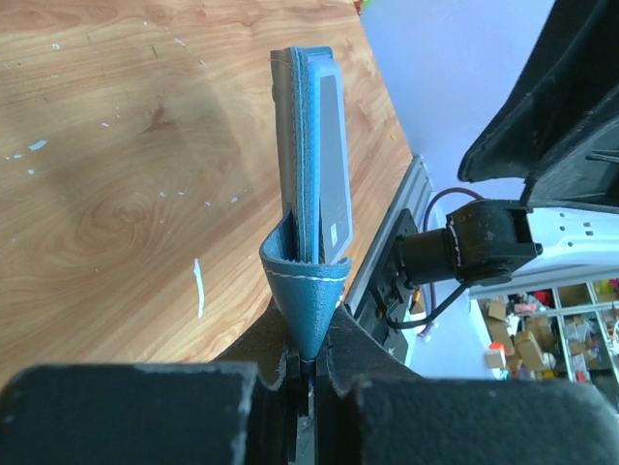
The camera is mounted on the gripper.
Operator: For this image, determine the depth of the spot at (571, 162).
Robot: 17.1 centimetres.
Operator: Quick one: depth of the holder near (311, 165)?
Robot: 9.5 centimetres.
Operator: How much farther from the camera is the spot at (542, 20) than the spot at (544, 205)?
Robot: 42.9 centimetres.
Operator: How far is the holder near (311, 165) from the spot at (607, 40)?
Robot: 18.5 centimetres.
